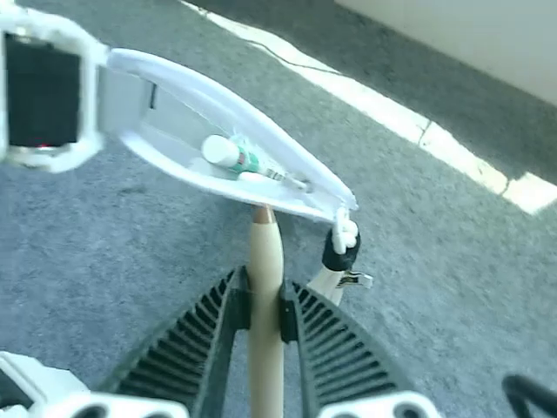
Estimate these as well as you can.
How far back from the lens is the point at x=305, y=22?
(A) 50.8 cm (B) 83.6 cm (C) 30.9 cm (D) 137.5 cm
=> A
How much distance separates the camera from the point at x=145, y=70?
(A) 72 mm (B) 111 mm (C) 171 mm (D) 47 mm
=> C
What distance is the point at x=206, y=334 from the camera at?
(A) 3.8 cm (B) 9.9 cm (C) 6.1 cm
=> B
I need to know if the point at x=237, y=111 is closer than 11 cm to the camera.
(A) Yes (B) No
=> B
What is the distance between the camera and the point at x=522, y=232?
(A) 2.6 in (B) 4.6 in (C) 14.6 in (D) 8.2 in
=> C
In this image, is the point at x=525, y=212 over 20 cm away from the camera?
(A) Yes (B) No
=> A
